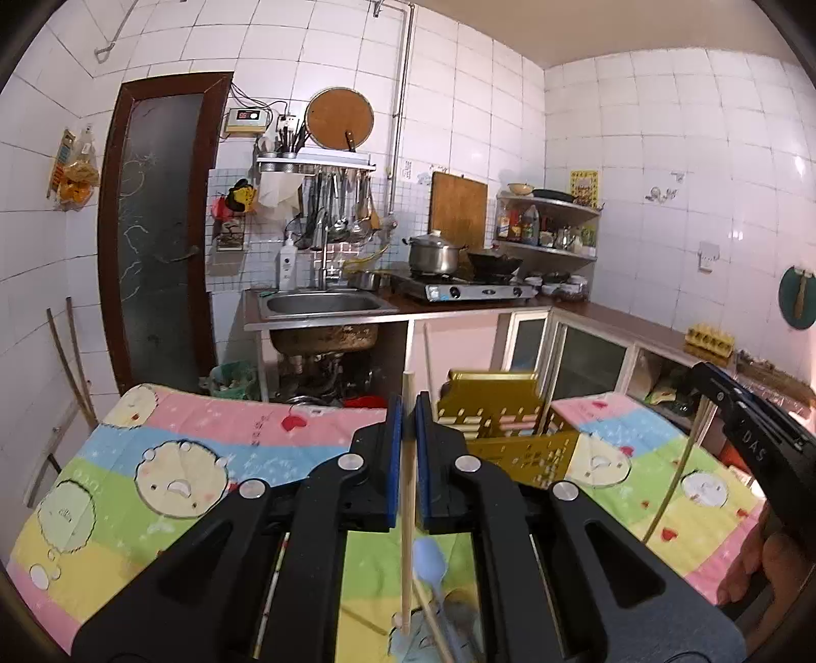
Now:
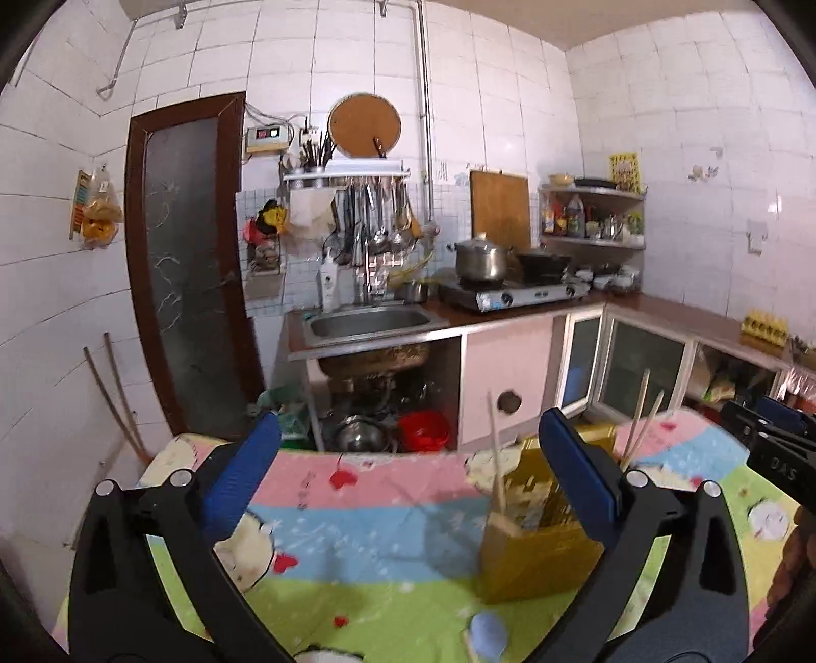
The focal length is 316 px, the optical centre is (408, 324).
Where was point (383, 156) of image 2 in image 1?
[352, 149]
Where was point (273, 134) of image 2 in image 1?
[253, 116]
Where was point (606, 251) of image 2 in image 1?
[556, 259]
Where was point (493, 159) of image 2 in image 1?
[457, 163]
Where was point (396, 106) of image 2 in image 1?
[371, 104]
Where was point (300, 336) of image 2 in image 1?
[256, 310]
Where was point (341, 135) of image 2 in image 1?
[316, 126]
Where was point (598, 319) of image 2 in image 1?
[543, 320]
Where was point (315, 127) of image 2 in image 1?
[293, 115]
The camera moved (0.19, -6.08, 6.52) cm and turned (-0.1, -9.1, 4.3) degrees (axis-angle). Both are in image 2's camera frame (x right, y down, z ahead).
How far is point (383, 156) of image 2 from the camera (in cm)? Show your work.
In image 1: (352, 149)
Lens distortion: too large to triangulate
Depth ≈ 140.6 cm
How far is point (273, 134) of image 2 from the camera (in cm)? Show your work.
In image 1: (253, 116)
Lens distortion: too large to triangulate
Depth ≈ 116.6 cm
